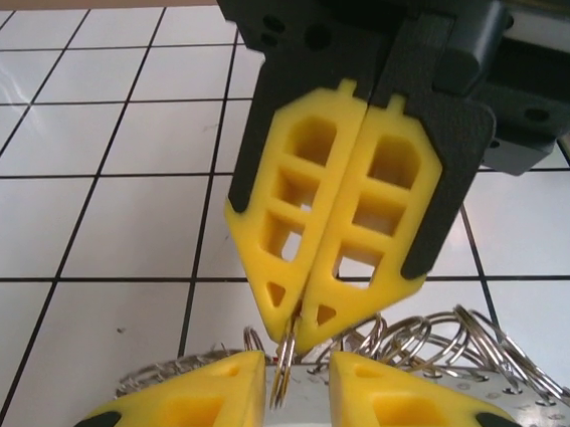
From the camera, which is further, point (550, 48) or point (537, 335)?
point (537, 335)

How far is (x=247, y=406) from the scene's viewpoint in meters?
0.07

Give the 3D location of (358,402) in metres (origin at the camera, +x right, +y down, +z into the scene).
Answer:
(0.013, 0.033, 0.067)

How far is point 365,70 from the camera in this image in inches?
3.48

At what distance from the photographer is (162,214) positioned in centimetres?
31.7

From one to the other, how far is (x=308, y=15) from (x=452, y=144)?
1.85 inches

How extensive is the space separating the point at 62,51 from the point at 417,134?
510 millimetres

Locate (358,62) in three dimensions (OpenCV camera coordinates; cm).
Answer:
(1.6, -3.3, 8.9)

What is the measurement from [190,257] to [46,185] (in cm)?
15.5

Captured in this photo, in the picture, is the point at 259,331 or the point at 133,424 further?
the point at 259,331

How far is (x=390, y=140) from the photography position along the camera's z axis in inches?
3.49

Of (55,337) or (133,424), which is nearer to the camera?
(133,424)

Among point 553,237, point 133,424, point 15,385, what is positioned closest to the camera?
point 133,424

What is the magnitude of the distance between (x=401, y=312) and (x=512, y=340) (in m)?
0.07

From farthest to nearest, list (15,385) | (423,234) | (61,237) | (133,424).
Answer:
(61,237) → (15,385) → (423,234) → (133,424)

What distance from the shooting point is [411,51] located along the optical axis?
8.4cm

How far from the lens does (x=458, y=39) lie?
0.08 meters

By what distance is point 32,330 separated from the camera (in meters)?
0.26

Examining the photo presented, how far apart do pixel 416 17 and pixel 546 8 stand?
28 mm

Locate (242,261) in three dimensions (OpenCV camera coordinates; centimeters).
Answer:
(-1.1, 1.2, 10.0)

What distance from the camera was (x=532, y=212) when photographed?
11.82 inches

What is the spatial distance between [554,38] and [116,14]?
0.55 meters

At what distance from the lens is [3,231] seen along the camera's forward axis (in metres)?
0.31
